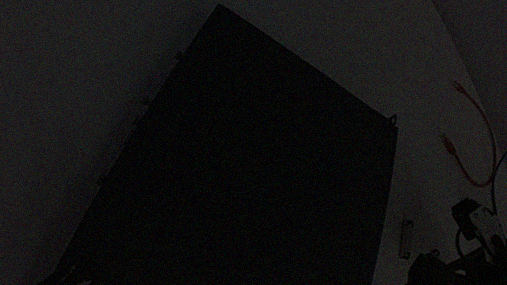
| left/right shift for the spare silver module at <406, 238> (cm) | 20.9 to the right |
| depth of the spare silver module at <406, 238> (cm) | 44.5 |
